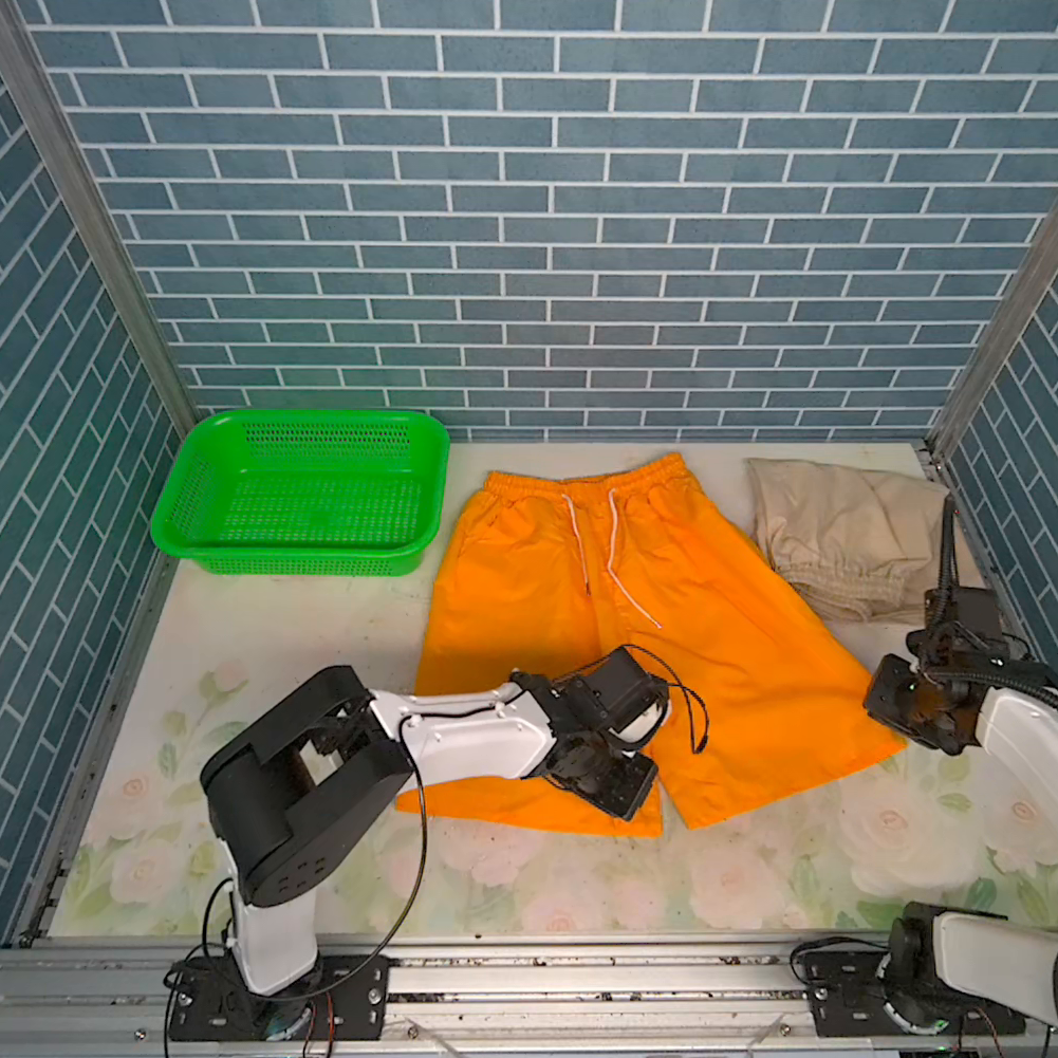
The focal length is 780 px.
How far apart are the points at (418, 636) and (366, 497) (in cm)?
26.4
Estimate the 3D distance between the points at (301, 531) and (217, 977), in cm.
56.8
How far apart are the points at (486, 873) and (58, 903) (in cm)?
45.2
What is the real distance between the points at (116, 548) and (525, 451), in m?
0.599
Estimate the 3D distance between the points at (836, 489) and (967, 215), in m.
0.395
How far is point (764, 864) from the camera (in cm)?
83.7
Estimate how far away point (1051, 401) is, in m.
1.020
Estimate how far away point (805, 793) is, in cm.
88.5
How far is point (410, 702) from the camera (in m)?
0.547
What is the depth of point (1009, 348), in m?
1.119
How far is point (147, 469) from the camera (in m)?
1.143
